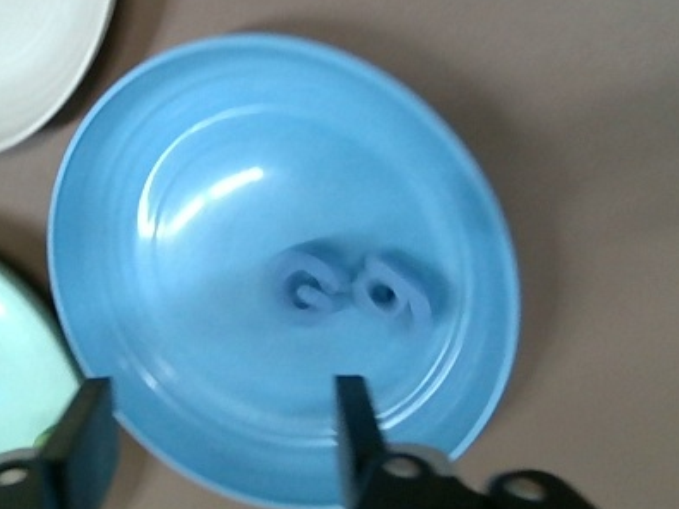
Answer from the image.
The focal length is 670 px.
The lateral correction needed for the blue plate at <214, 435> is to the left.
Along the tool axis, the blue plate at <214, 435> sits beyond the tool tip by 5in.
